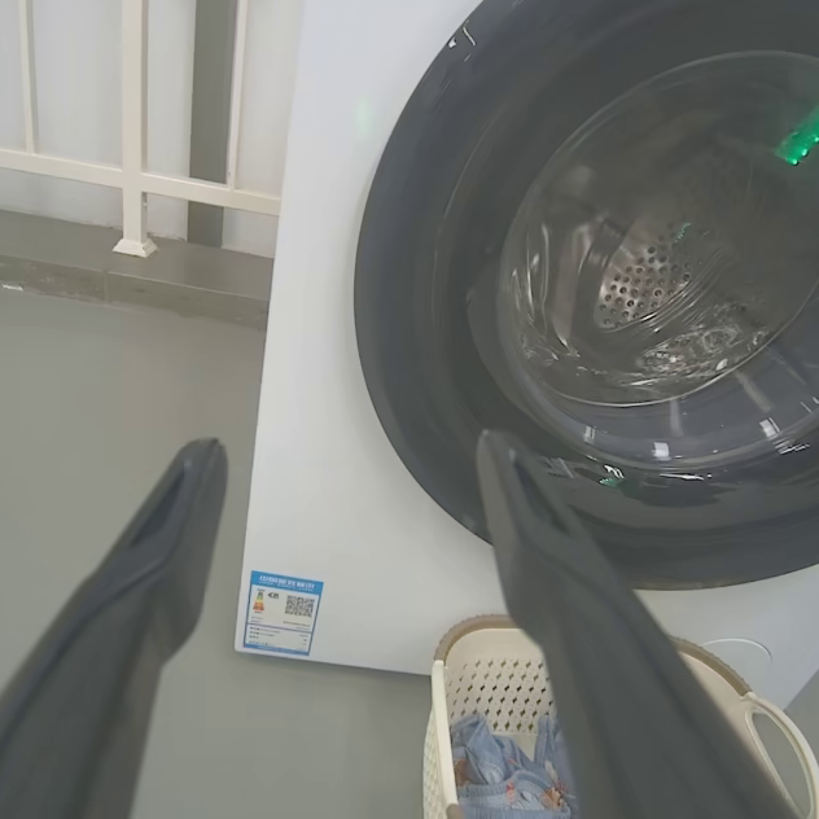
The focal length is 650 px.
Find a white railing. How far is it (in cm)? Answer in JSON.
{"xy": [119, 173], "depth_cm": 117.6}
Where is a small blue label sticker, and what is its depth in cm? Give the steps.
Pixel: (281, 616)
Edges: (246, 609), (317, 620)
Size in pixels = √((317 − 246)² + (620 − 609)²) = 72 px
Actual size ≈ 6.4 cm
Distance = focal length × actual size / size in pixels = 650 × 6.4 / 72 = 57.8 cm
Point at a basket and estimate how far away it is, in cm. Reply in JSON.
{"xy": [489, 658], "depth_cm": 56.8}
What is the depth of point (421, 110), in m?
0.363
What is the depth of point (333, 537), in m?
0.535
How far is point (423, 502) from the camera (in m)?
0.518
